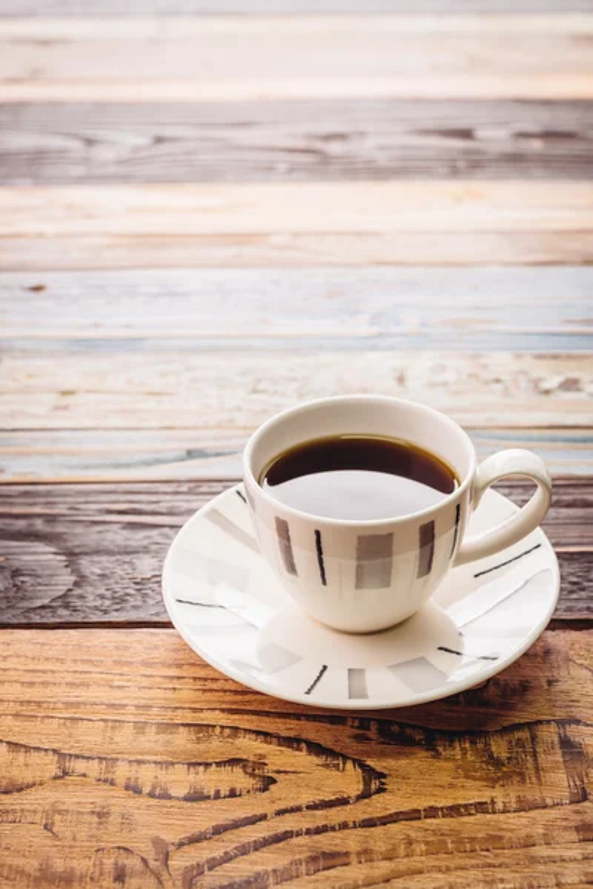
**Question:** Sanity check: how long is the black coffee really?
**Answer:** About 75 mm

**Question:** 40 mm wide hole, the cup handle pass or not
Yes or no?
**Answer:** Yes

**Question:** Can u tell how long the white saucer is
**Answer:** About 138 mm

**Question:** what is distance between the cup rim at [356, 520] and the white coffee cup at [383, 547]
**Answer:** About 18 mm

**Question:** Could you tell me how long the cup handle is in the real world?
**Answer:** About 47 mm

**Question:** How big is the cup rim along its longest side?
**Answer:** About 87 mm

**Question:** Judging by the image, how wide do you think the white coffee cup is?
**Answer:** About 81 mm

